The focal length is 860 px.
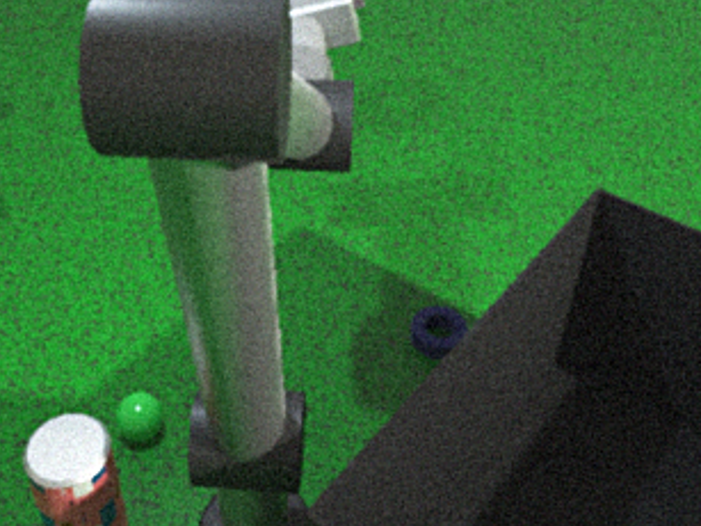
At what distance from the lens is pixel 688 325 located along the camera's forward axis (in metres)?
0.787

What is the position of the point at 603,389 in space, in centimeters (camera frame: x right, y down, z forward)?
(24.6, 12.0, 88.5)

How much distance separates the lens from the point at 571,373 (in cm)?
89.8

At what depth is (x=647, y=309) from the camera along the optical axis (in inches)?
31.67

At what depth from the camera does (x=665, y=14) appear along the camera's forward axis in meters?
1.481

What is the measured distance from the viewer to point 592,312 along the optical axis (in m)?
0.846

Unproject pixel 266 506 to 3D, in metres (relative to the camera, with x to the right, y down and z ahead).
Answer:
(-0.064, 0.178, 0.664)

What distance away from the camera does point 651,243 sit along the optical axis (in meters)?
0.760

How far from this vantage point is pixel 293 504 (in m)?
0.744

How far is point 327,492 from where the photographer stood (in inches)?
21.30

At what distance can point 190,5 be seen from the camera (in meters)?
0.326

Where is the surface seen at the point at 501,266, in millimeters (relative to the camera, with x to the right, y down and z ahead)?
(172, 2, 1012)
